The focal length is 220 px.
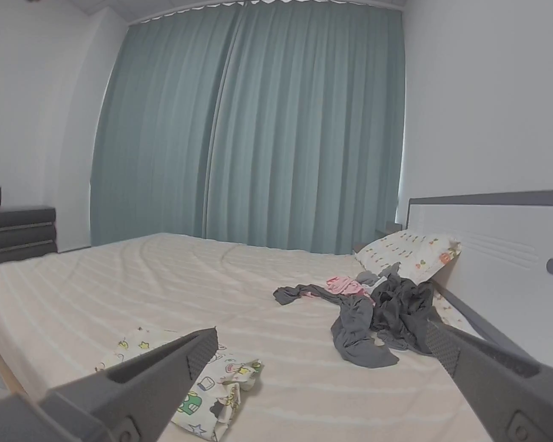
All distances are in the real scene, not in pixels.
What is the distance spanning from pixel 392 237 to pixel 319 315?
870 mm

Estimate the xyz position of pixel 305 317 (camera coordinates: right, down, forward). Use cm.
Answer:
(8.4, 30.5, 65.3)

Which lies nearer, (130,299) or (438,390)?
(438,390)

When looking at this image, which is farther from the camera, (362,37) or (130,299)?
(362,37)

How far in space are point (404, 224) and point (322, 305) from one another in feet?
3.735

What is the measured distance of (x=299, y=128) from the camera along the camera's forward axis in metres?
1.809

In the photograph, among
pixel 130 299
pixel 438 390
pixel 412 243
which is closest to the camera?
pixel 438 390

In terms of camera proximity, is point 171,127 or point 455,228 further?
point 171,127

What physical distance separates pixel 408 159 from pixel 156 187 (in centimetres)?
232.6

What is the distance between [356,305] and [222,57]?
2.411 meters

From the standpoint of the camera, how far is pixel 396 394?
32.0cm

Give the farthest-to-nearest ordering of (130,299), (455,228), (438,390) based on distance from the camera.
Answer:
1. (455,228)
2. (130,299)
3. (438,390)

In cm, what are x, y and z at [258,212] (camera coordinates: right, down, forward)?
(-15.7, -7.4, 192.8)

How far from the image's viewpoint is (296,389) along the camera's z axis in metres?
0.367

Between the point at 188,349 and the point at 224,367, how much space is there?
15.17 inches

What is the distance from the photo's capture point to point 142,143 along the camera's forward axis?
2098 millimetres

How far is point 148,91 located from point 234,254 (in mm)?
2086

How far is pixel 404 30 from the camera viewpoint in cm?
152.9

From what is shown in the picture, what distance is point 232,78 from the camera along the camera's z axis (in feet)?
6.180

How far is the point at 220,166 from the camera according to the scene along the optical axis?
1961mm

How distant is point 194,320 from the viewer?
0.602 m

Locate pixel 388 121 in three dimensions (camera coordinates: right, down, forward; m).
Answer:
(0.964, -0.899, 1.677)

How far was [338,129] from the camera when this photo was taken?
174.9cm
